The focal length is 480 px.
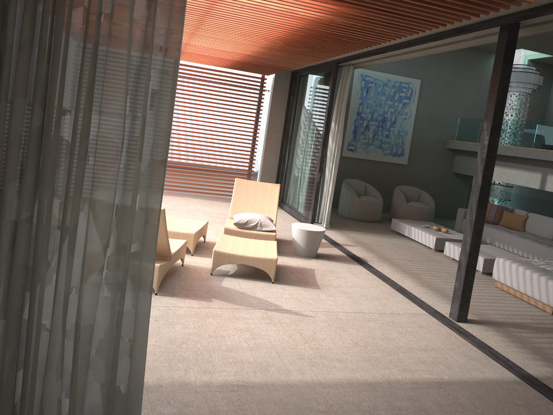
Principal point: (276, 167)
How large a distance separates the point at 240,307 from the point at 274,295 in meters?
0.54

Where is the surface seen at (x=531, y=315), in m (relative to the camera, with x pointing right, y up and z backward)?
(2.81, -1.63, -5.26)

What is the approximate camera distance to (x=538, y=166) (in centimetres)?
941

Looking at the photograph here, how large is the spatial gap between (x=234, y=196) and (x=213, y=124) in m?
8.68

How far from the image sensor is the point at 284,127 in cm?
1067

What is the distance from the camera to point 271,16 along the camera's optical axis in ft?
16.0

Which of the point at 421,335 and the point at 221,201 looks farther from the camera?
the point at 221,201

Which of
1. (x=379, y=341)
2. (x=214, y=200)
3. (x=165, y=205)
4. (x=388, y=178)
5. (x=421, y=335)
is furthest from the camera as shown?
(x=388, y=178)

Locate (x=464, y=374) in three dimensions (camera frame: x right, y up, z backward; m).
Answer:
(1.44, -1.59, -3.66)

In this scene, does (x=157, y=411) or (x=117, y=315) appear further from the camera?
(x=157, y=411)

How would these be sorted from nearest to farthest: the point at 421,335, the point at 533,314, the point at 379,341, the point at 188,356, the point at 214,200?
1. the point at 188,356
2. the point at 379,341
3. the point at 421,335
4. the point at 533,314
5. the point at 214,200

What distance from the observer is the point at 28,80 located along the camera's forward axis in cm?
173

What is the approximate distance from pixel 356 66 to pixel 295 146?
2.10 m

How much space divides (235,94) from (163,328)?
23.7 feet

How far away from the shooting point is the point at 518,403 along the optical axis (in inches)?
131

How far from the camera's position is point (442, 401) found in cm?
322

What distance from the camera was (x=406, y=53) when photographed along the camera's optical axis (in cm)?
666

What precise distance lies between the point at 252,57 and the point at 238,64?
123cm

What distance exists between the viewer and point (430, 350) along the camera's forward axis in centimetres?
401

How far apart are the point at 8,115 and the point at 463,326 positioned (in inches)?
172

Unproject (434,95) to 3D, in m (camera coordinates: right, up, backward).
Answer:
(3.84, 1.74, -11.60)

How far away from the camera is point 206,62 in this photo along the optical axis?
9.58 m
